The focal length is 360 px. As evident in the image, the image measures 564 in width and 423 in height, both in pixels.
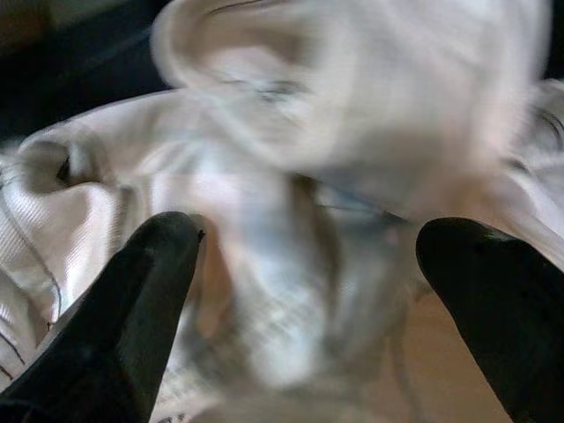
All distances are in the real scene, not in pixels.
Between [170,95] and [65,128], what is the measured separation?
0.114 ft

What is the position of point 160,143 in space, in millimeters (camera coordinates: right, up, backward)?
(-40, 21, -116)

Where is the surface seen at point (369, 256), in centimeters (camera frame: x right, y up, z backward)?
(2.5, -1.4, -10.3)

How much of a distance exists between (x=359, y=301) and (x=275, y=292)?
0.078 ft

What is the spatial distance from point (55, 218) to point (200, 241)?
0.138 feet

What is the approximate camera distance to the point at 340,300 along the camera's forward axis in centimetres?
9.9

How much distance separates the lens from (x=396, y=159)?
0.101 metres

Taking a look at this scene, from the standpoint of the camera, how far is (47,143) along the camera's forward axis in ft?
0.364

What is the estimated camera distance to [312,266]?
0.325 ft

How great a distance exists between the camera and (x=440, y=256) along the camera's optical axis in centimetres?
9.1

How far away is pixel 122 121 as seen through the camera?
0.115 meters

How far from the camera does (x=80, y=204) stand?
10.8 cm

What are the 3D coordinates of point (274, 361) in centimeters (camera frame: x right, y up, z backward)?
(-0.2, -4.4, -10.2)

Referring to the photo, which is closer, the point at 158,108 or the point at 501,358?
the point at 501,358

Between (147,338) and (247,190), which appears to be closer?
(147,338)

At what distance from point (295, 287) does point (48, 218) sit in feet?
0.238

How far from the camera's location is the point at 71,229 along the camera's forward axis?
0.104m

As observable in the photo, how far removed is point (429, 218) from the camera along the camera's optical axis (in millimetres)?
103

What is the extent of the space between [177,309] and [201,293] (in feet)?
0.058

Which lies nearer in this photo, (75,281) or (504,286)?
(504,286)

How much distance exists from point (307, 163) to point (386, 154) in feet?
0.074
